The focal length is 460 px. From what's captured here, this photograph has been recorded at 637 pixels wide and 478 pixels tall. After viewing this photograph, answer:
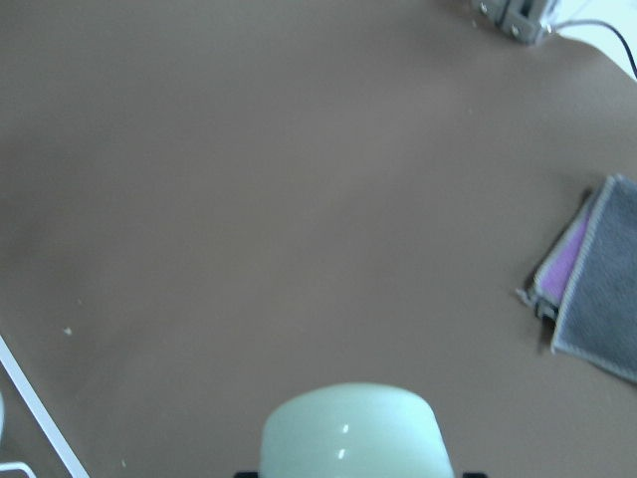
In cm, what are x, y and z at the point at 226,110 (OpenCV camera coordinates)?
(-8.4, -11.5, 41.6)

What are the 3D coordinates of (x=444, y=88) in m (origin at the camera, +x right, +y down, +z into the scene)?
(0.107, -0.128, 0.394)

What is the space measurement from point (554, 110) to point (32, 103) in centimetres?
47.7

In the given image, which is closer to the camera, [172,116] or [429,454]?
[429,454]

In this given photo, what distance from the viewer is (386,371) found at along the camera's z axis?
33.6cm

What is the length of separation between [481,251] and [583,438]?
0.143m

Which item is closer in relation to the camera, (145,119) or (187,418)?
(187,418)

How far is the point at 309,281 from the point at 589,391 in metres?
0.212

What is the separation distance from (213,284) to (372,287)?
5.02 inches

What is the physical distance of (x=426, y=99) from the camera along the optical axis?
39.4cm

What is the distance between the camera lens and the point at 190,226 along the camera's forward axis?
1.272 feet

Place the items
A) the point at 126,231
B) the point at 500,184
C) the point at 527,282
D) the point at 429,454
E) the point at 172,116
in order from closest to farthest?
the point at 429,454, the point at 527,282, the point at 500,184, the point at 126,231, the point at 172,116

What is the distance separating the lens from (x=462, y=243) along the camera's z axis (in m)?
0.355

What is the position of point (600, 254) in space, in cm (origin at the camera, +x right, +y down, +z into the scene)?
(20.4, 1.2, 33.4)

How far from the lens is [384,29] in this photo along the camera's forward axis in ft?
1.373

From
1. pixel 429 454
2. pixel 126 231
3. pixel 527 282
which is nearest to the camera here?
pixel 429 454

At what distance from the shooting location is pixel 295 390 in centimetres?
34.0

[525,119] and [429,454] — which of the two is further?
[525,119]

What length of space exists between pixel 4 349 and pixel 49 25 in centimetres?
32.4

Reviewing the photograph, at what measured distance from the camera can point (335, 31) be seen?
425mm

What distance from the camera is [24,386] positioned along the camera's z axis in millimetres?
365

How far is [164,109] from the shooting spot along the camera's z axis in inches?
16.71

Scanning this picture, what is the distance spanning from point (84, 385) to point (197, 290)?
0.114 metres
